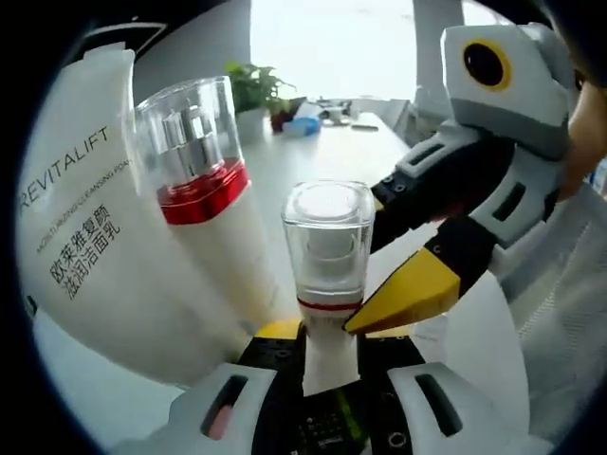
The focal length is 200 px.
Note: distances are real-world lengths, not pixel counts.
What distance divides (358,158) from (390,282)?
430 millimetres

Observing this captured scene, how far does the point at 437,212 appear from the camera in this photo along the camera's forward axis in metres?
0.105

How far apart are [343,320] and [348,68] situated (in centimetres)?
219.0

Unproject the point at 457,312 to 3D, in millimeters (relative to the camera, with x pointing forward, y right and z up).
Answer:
(143, 122, -72)

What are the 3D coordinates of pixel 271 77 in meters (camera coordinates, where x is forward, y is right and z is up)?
(0.626, -0.213, 0.644)

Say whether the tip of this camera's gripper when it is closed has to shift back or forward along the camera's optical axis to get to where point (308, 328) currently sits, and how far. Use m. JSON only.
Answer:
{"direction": "back", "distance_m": 0.033}

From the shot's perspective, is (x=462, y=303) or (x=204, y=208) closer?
(x=204, y=208)

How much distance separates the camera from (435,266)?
0.063 metres

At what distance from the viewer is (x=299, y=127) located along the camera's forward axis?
66.8 cm

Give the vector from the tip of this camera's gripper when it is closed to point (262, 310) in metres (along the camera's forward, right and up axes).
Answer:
(-0.021, -0.032, 0.007)

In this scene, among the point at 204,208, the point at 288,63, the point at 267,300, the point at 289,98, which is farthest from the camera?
the point at 288,63

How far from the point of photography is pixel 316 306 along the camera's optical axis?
75 millimetres

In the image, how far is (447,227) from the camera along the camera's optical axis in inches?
2.67

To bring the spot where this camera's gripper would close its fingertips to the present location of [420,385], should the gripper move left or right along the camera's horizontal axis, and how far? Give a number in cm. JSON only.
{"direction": "right", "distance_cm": 3.8}

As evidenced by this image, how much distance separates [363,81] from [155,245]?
7.196 ft

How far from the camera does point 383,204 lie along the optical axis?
95 mm

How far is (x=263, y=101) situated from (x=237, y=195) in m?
0.776

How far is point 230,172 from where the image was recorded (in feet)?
0.231

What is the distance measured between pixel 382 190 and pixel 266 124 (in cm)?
93.0

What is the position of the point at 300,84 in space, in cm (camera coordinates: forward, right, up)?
(164.9, -23.8, 152.5)

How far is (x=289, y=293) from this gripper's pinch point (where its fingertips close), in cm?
5.8

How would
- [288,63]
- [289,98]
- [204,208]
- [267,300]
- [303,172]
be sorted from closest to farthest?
[204,208]
[267,300]
[303,172]
[289,98]
[288,63]

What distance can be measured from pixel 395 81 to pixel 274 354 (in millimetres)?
2243

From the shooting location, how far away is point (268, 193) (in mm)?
327

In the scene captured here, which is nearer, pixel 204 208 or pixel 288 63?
pixel 204 208

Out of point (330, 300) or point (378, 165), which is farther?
point (378, 165)

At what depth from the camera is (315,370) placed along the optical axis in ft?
0.391
